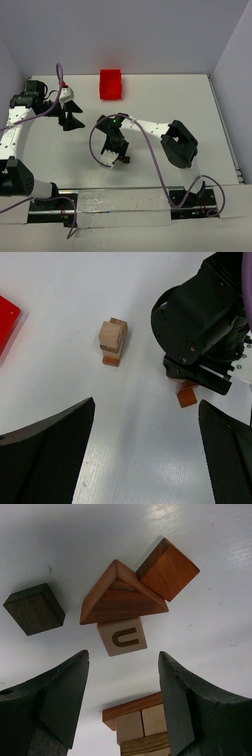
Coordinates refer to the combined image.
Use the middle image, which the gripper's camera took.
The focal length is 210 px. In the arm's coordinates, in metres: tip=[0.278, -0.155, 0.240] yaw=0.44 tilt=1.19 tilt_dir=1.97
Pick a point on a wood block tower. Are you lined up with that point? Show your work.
Wood block tower: pixel (112, 340)
Spot straight below the gripper: (137, 428)
Gap right in the image: about -0.045 m
Gap up in the image: about 0.126 m
Image right, in the arm's axes = (cos(yaw), sin(yaw)) = (cos(0.44), sin(0.44)) = (0.905, 0.426)
Image up, in the arm's axes = (-sin(yaw), cos(yaw)) = (-0.426, 0.905)
Move = gap right * image right + gap up * image up = -0.045 * (0.905, 0.426) + 0.126 * (-0.426, 0.905) = (-0.094, 0.095) m
Goal = tip + move = (0.278, -0.155) + (-0.094, 0.095) = (0.184, -0.060) m
Length of the move = sqrt((-0.094)^2 + 0.095^2) = 0.134 m
Lined up (within 0.02 m)? 0.134 >= 0.02, so no
